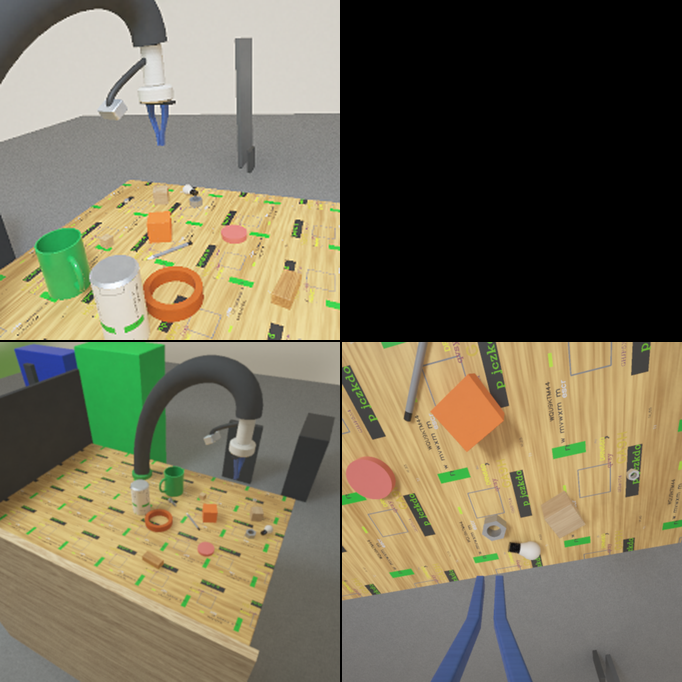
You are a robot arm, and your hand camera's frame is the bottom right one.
Find which of the cube at (x=469, y=411) and the block at (x=561, y=514) lies farther from the camera. the block
Please compare the bulb at (x=525, y=550) and the cap at (x=370, y=477) and say which is nearer to the camera. the cap
What distance separates the nut at (x=492, y=532) from the camera? Report lengths in millimeters. A rough figure will do. 340 mm
Okay, how far behind the surface at (x=583, y=500) does the surface at (x=419, y=678) sit? Report lengths in millimeters. A rough figure will do. 1759 mm
Which one is farther, camera-wise: the pen at (x=414, y=380) or the surface at (x=645, y=515)? the surface at (x=645, y=515)
Compute the depth of the surface at (x=472, y=456) in camera coordinates. Report lengths in millimeters. A rough figure will do. 286 mm
